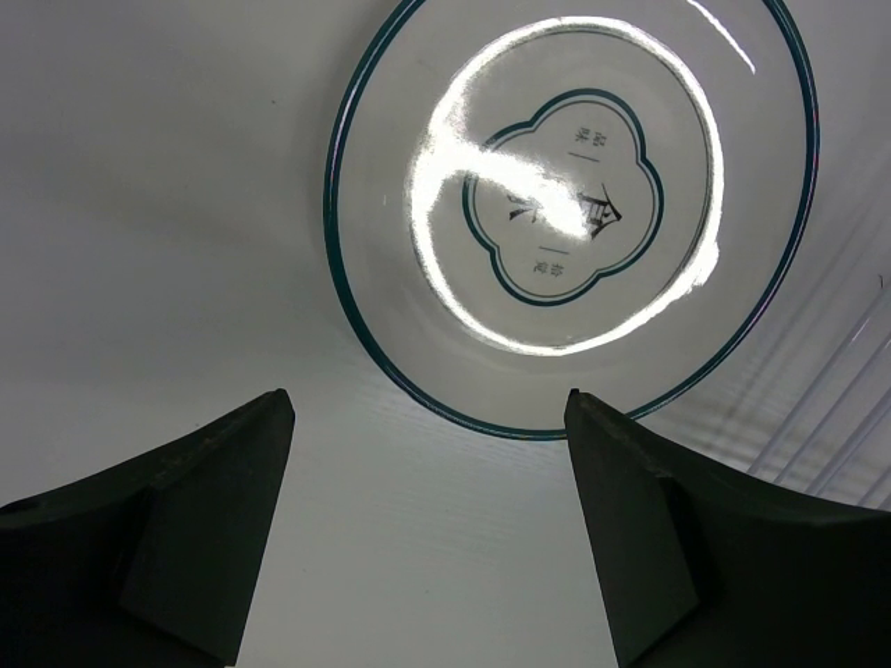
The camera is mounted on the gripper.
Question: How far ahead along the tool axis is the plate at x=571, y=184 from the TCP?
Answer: 8.6 cm

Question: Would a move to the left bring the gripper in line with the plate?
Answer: no

